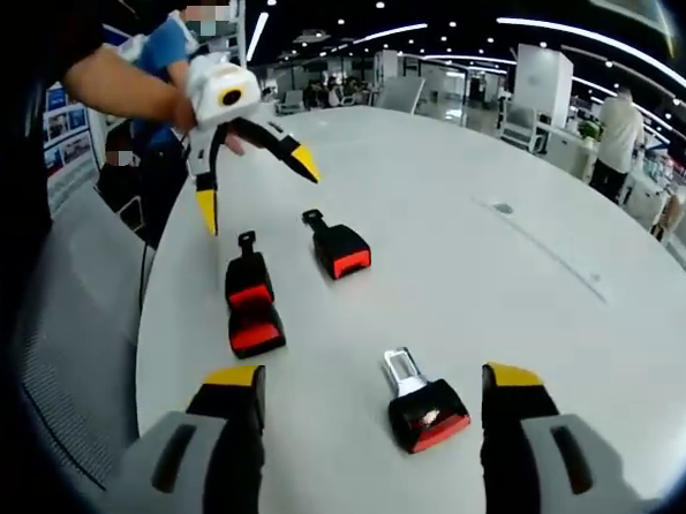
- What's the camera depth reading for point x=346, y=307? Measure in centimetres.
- 24.3 centimetres
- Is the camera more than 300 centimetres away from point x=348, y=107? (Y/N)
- N
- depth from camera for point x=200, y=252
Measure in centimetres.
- 33.6 centimetres
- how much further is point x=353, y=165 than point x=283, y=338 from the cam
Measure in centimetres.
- 34.2 centimetres
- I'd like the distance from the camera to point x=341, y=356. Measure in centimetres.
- 20.1 centimetres
